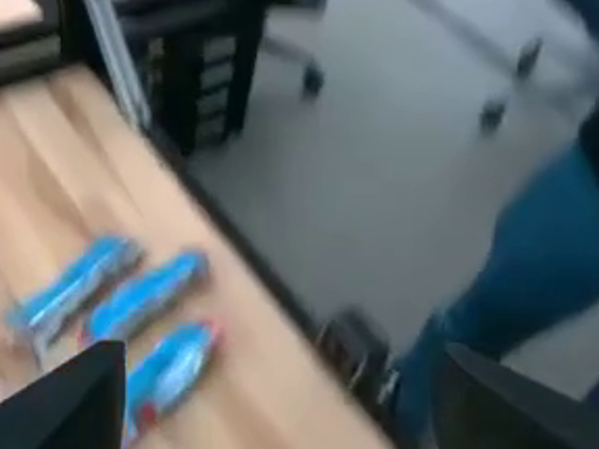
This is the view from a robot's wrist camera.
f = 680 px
camera depth of the spot at (261, 82): 2.05 metres
the spot at (309, 178) z distance from camera: 1.84 metres
camera depth of the spot at (447, 226): 1.84 metres
which nearer the spot at (539, 412) or the spot at (322, 406): the spot at (539, 412)
